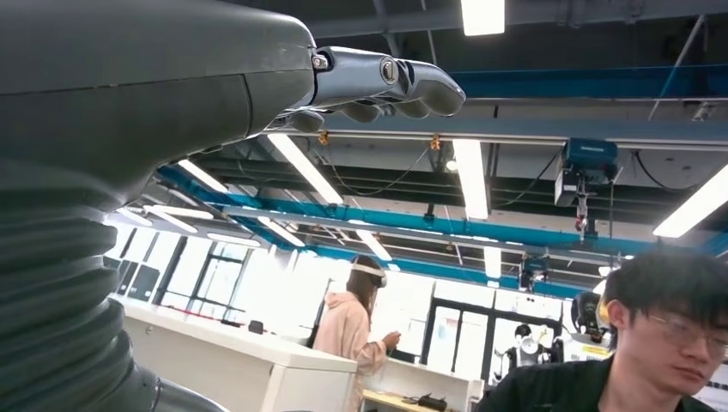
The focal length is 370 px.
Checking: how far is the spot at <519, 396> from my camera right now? 74 centimeters
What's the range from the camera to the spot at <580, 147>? 234 centimeters
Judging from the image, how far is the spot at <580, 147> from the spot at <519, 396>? 207 centimeters
